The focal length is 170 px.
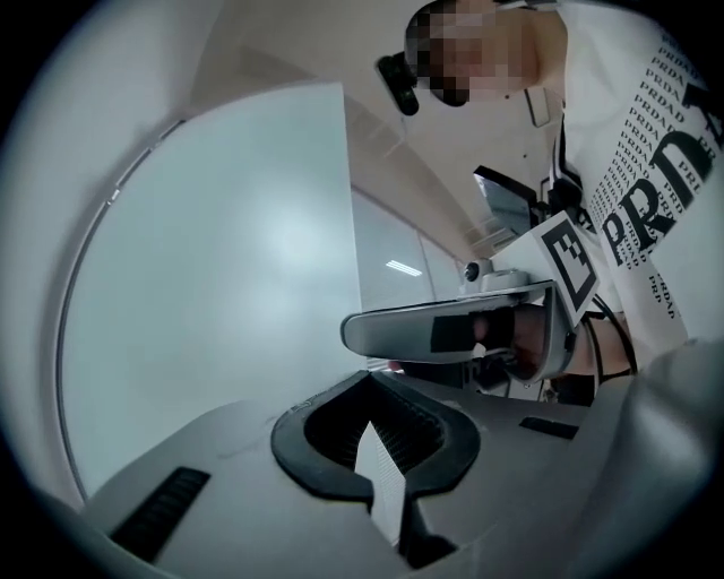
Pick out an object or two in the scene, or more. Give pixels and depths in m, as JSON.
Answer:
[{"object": "shiny handle", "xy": [441, 327], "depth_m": 0.088}]

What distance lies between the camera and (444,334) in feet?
0.286
